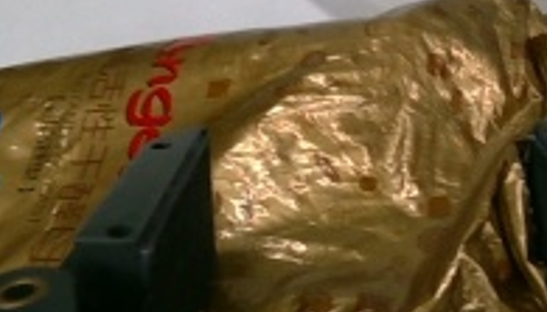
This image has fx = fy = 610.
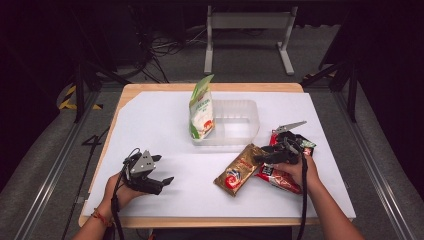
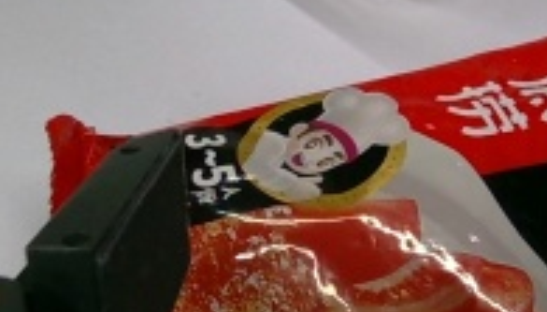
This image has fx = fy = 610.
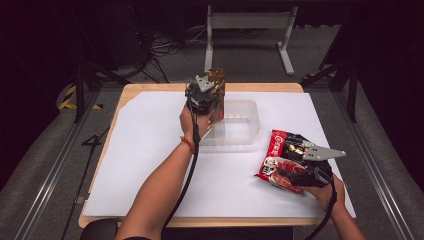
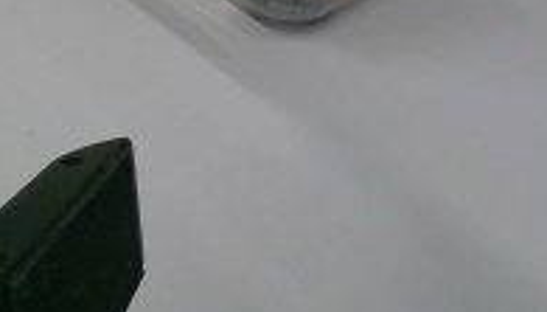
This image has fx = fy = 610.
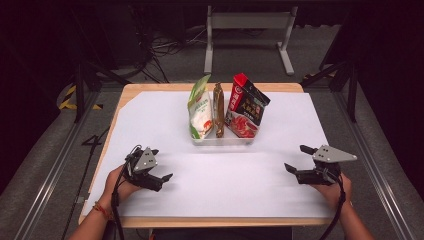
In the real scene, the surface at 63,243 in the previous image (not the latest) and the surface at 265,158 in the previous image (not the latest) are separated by 5.1 inches, point to point.
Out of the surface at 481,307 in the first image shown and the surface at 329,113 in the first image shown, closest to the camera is the surface at 481,307 in the first image shown.
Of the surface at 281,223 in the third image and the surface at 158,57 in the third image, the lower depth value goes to the surface at 281,223 in the third image.
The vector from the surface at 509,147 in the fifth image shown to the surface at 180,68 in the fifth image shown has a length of 4.8 inches.
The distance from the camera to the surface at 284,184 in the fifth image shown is 7.7 inches.
